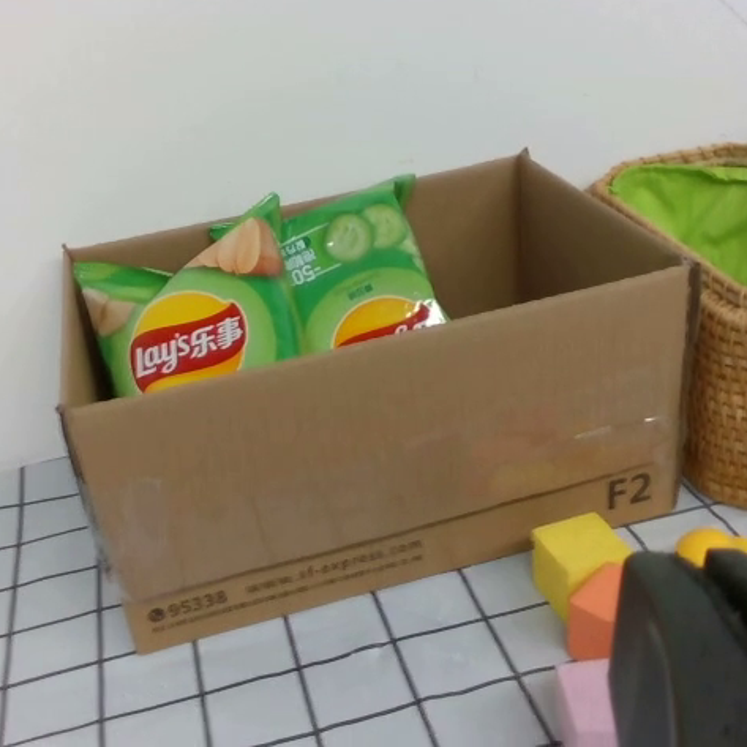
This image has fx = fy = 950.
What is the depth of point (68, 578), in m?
0.578
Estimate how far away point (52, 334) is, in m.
0.624
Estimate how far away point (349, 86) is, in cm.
58.9
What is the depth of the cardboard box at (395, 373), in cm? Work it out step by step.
Physical size ≈ 30.4 cm
Edge pixels: (73, 460), (690, 294)
Size in pixels = √((690 − 73)² + (460 − 294)²) = 639 px
Depth = focal length × physical size ÷ size in pixels = 950 × 30.4 ÷ 639 = 45.2 cm
